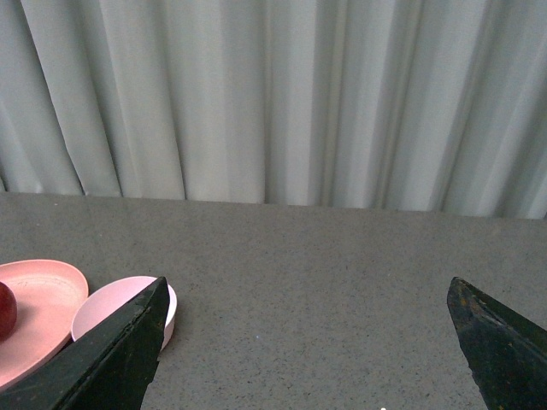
Operator: Please find the distance between the bowl located at (118, 292) and the gripper's fingertips. Tell me briefly.
Robot: The bowl located at (118, 292) is 41.9 cm away.
